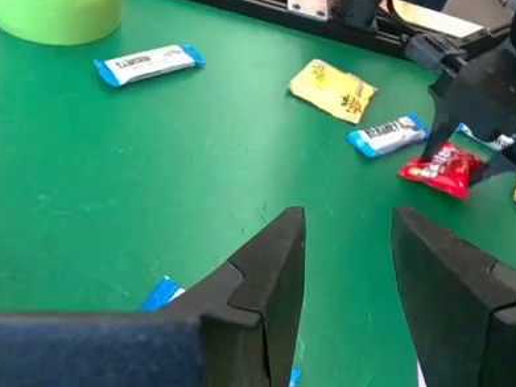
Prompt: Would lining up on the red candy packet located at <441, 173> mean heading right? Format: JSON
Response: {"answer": true}

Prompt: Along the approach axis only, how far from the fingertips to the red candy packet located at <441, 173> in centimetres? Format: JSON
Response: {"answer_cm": 25}

